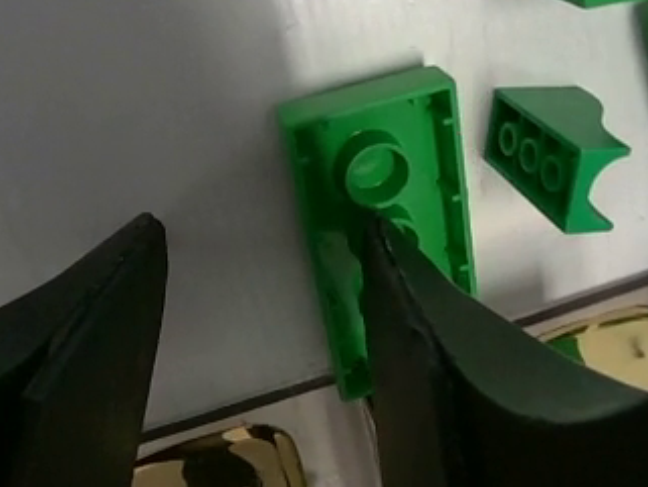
After mirroring the image top-to-bottom, on which side of the gripper, left or right, would the small dark green lego located at (x=548, y=140) sit?
1) left
2) right
Answer: 2)
Suppose the planner flips the frame vertically. Which side, right or left, holds the small dark green lego located at (x=548, y=140)?
1) left
2) right
Answer: 2)
